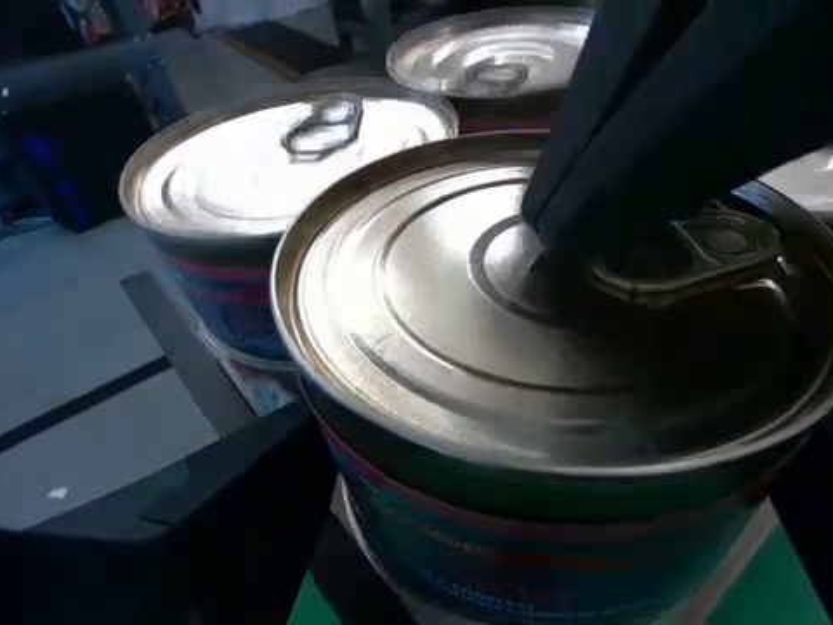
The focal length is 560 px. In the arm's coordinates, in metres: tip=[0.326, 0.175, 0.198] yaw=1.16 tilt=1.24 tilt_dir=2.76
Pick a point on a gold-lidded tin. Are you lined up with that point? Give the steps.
Gold-lidded tin: at (564, 322)
Spot straight below the gripper: (551, 415)
Offset right in the image ≈ 0.003 m
Offset up in the image ≈ -0.009 m, after correcting for the viewing angle (in raw pixels, the point is above the landing spot)
Image right, in the arm's axes = (cos(yaw), sin(yaw)) = (cos(1.16), sin(1.16)) = (0.399, 0.917)
Image up, in the arm's axes = (-sin(yaw), cos(yaw)) = (-0.917, 0.399)
Move = offset right · image right + offset up · image up = 0.003 · (0.399, 0.917) + (-0.009) · (-0.917, 0.399) = (0.009, -0.001) m
Goal = tip + move = (0.326, 0.175) + (0.009, -0.001) = (0.335, 0.174) m
Length of the move = √(0.009² + (-0.001)²) = 0.009 m
Lined up (within 0.02 m)? 0.009 < 0.02, so yes
